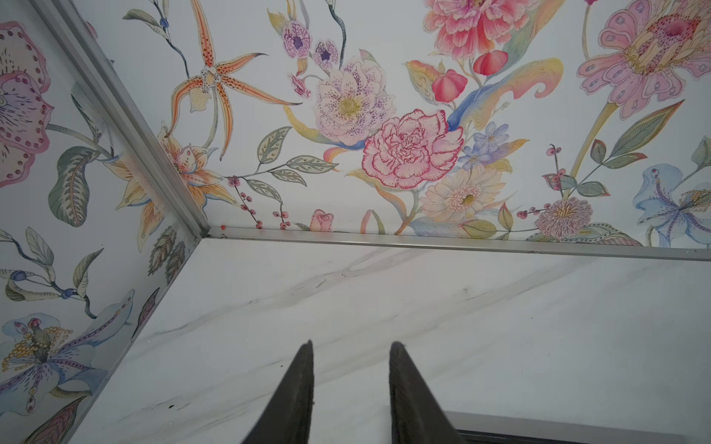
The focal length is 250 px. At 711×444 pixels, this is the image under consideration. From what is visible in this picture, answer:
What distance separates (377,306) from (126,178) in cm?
45.8

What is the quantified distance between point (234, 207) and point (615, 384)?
643 mm

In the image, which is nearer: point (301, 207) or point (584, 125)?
point (584, 125)

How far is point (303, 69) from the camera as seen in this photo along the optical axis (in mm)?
343

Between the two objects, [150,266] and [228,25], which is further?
[150,266]

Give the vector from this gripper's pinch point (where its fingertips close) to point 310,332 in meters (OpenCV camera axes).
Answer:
(-0.060, 0.112, 0.279)

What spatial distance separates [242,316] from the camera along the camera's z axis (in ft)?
1.302

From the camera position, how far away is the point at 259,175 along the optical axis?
1.523 feet

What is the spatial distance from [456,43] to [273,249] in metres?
0.424

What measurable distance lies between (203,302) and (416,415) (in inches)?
17.79

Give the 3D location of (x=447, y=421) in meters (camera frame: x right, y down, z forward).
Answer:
(0.023, 0.047, 0.061)

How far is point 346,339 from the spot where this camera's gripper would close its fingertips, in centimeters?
29.3

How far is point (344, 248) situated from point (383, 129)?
216 mm

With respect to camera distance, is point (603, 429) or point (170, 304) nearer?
point (603, 429)

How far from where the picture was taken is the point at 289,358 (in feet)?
1.148

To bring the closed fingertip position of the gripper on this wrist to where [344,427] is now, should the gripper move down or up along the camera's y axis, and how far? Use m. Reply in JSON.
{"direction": "down", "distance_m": 0.182}

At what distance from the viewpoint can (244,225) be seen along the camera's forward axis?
55.5 cm

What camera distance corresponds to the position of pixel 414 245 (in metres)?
0.485

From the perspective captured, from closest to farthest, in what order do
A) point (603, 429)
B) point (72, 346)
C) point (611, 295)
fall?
1. point (603, 429)
2. point (72, 346)
3. point (611, 295)

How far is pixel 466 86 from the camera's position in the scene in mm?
339

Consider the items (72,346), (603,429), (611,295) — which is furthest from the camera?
(611,295)

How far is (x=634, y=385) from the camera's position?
0.304 metres

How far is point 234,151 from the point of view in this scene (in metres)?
0.436

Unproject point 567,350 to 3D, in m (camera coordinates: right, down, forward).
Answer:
(0.290, 0.169, 0.335)

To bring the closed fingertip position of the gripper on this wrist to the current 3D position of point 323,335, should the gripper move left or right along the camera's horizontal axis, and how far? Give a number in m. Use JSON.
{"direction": "left", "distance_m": 0.041}

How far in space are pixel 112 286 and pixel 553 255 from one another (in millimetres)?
742

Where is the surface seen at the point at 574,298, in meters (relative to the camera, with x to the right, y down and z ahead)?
(0.343, 0.118, 0.383)
